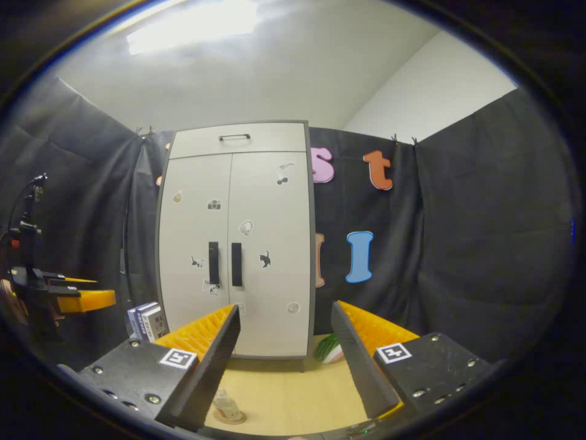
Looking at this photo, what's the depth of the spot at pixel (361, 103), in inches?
82.1 inches
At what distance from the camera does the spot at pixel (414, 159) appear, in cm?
107.9 centimeters
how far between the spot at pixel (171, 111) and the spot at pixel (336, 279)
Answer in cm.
285.0 centimeters
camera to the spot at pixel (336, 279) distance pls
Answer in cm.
95.0 centimeters
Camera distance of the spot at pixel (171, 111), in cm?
185.1 centimeters
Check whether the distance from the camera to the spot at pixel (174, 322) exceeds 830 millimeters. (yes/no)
no
